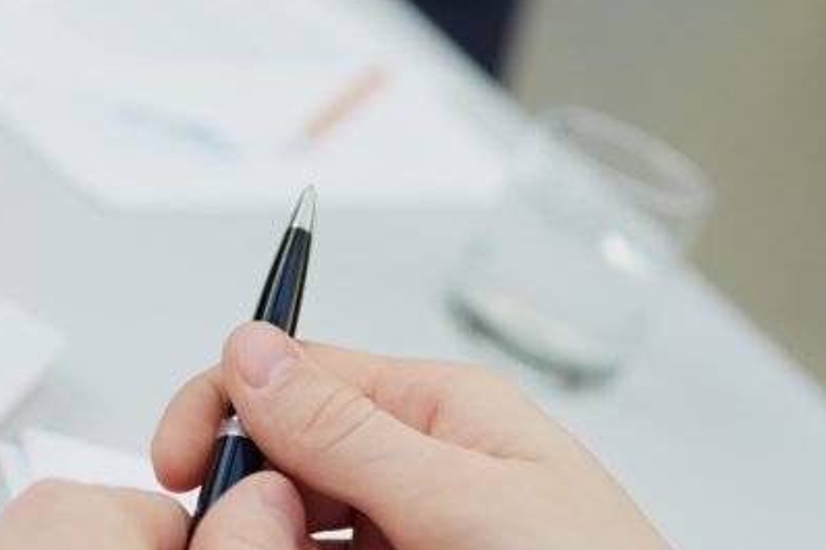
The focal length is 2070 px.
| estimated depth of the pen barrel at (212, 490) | 513mm |
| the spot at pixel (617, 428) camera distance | 695mm |
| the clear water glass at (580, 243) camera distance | 721mm |
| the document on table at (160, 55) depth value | 797mm |
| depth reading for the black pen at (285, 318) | 537mm |
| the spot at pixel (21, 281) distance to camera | 644mm |
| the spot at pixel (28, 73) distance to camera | 751mm |
